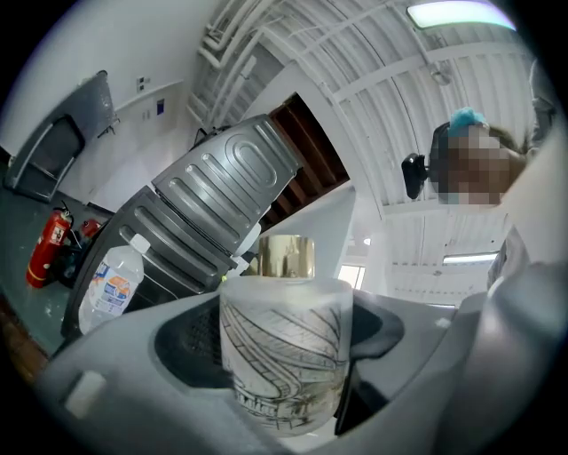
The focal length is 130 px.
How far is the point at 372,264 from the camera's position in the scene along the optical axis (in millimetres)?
1702

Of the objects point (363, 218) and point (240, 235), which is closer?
point (240, 235)

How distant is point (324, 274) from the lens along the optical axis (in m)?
1.158

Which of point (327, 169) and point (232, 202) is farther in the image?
point (327, 169)

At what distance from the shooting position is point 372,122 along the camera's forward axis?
1101 millimetres

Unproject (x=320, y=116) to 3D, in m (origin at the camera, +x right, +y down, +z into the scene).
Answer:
(0.400, -1.139, 1.154)

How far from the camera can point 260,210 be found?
718mm

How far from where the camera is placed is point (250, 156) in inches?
27.07

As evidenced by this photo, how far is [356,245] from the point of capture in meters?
2.541

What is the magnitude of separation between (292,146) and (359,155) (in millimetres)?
819

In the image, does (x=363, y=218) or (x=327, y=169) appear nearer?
(x=327, y=169)

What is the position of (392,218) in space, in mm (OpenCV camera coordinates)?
(1689, -112, 1723)

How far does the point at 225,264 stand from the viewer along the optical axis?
57.6 centimetres

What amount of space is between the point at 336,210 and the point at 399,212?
100.7 centimetres

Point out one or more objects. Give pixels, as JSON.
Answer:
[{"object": "frosted bottle", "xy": [282, 342]}]

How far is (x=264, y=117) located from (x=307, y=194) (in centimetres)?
133.9

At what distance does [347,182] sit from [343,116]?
2.890ft

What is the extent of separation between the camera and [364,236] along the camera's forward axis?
222.9 cm
